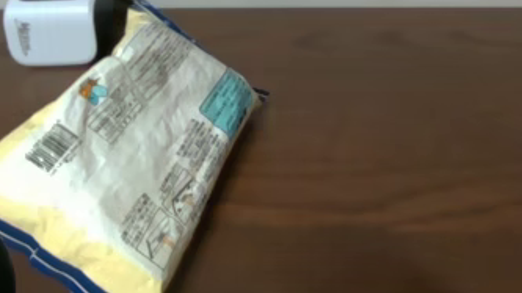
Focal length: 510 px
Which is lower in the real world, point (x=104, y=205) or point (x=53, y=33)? It's point (x=53, y=33).
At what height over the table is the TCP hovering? The drop is 0.165 meters.
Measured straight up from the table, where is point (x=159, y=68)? Its height is 0.082 meters.
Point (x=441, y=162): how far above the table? It's 0.000 meters up.
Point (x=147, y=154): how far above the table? It's 0.059 meters up.
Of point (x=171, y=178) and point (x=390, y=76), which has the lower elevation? Point (x=390, y=76) is lower.
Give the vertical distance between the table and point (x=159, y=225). Its height is 0.040 meters.
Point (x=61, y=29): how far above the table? It's 0.042 meters up.
